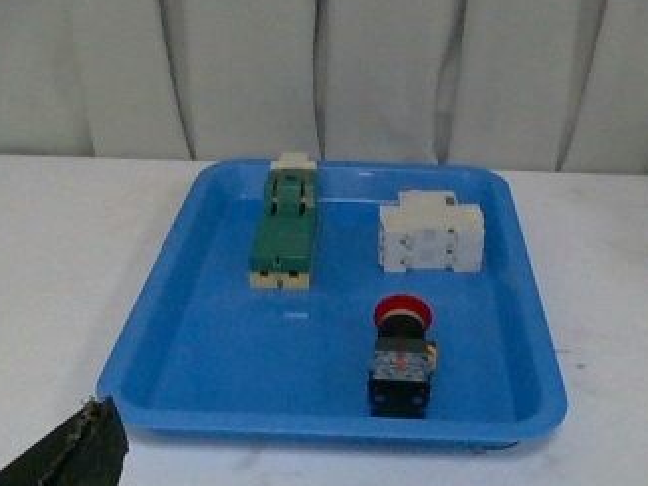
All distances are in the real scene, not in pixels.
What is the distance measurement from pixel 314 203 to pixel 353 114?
132mm

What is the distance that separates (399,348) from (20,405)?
0.23 meters

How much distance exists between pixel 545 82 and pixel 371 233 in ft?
0.68

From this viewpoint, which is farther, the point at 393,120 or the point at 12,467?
the point at 393,120

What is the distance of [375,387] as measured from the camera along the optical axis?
1.499ft

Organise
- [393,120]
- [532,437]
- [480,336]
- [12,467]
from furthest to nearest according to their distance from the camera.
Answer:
[393,120], [480,336], [532,437], [12,467]

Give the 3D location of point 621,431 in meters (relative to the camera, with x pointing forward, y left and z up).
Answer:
(0.458, -0.175, -0.111)

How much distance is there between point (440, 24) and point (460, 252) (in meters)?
0.20

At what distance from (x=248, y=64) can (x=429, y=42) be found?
0.519ft

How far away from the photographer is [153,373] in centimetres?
49.1

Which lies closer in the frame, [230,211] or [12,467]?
[12,467]

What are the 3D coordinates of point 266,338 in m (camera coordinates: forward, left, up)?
(0.535, 0.038, -0.064)

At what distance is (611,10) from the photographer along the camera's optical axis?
0.64 metres

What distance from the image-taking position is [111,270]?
61.1 centimetres

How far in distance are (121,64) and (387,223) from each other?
0.29 meters

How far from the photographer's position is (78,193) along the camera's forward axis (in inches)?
28.15

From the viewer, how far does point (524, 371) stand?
479 millimetres

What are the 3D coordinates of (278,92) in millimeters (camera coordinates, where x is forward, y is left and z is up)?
(712, 40, 135)

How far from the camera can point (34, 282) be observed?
597mm

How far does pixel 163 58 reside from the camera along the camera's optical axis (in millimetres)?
701

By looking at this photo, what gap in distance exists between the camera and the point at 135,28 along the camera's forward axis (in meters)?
0.69

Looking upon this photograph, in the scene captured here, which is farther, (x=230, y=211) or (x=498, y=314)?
(x=230, y=211)

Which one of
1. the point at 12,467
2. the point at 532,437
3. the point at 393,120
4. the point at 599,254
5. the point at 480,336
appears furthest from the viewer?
the point at 393,120
